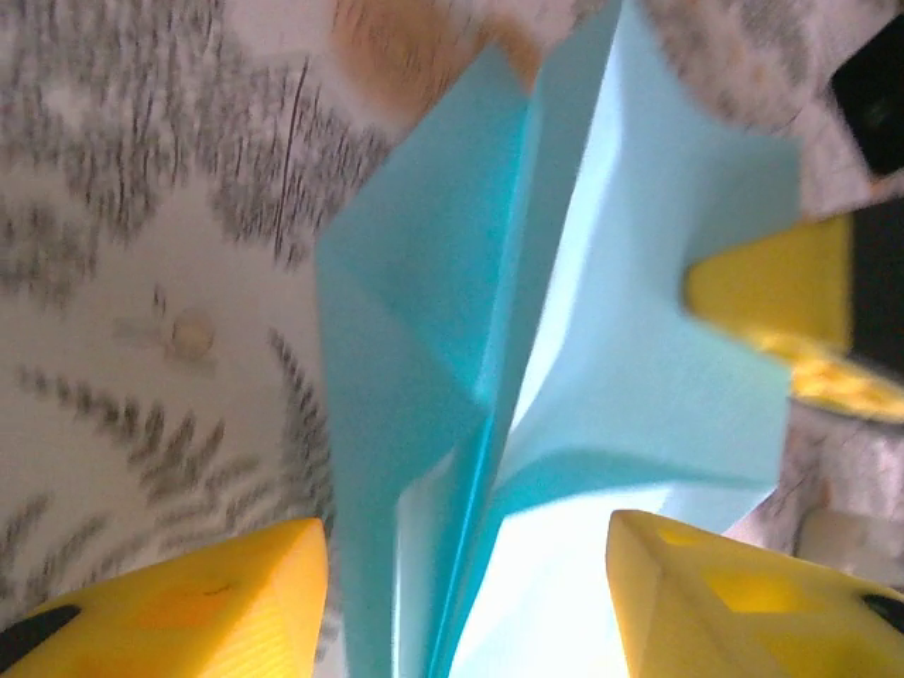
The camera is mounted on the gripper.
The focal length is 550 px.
Operator: I need to line up with the light-blue paper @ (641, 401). How far sideways?
(A) 5 cm left
(B) 5 cm right
Robot: B
Operator: Would the gripper still be short of the light-blue paper after advancing 8 cm in the direction it points?
(A) Yes
(B) No
Robot: B
